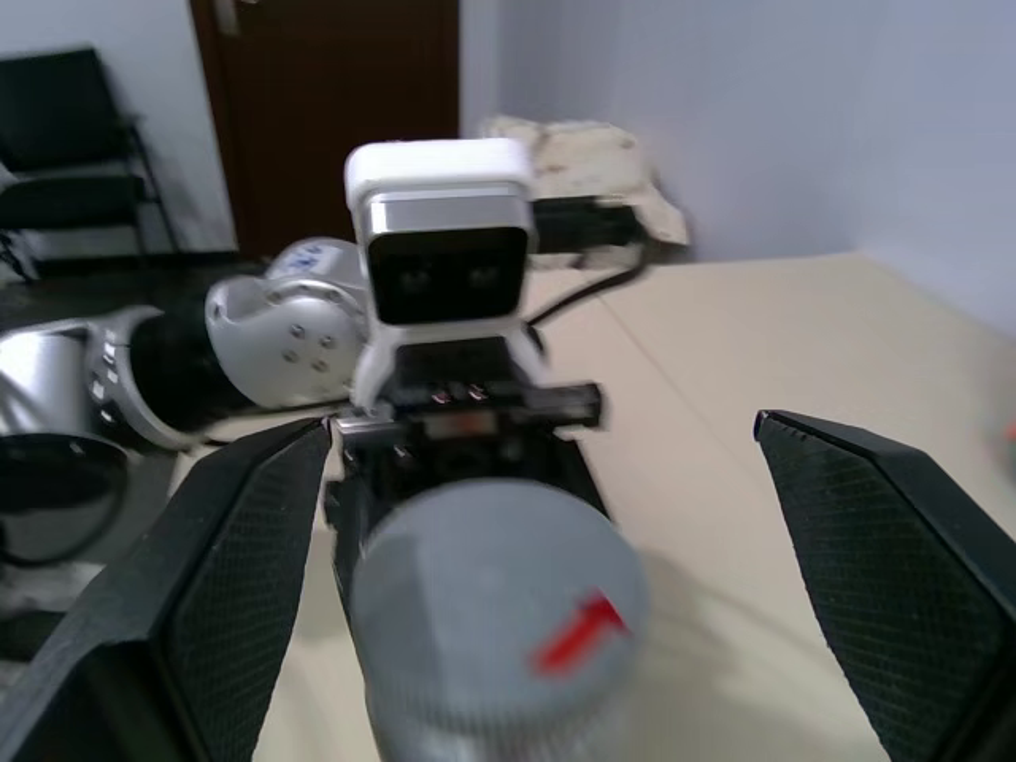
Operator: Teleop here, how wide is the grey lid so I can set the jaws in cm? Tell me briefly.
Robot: About 4.6cm across.
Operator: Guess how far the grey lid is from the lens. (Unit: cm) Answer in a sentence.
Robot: The camera is 9.4cm from the grey lid.
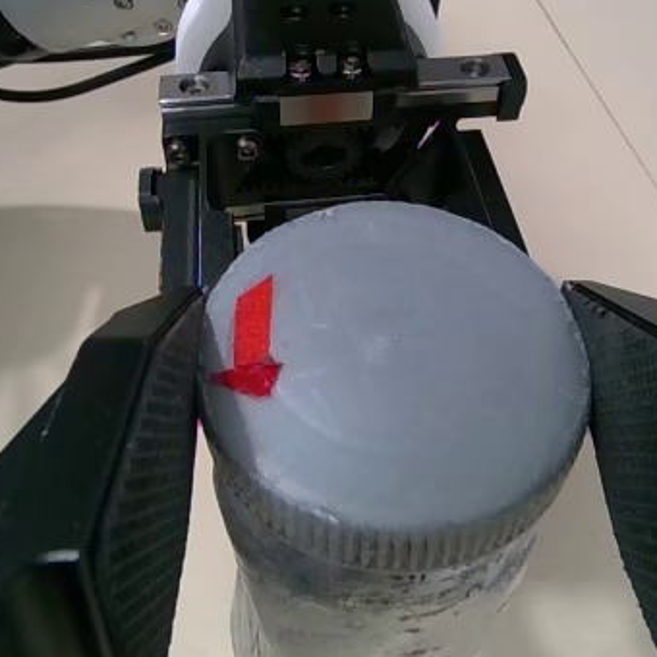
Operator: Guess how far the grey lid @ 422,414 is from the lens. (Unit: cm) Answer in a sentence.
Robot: The camera is 8.4cm from the grey lid @ 422,414.
